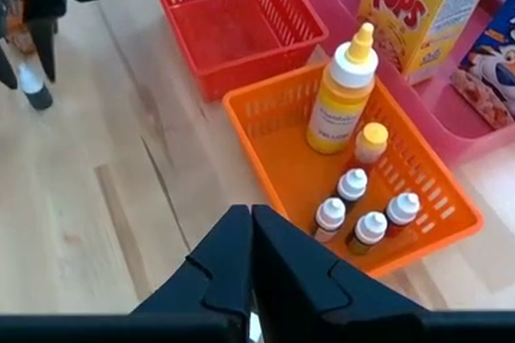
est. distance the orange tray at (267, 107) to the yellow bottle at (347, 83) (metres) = 0.073
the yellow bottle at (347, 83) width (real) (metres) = 0.032
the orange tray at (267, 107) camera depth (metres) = 0.331
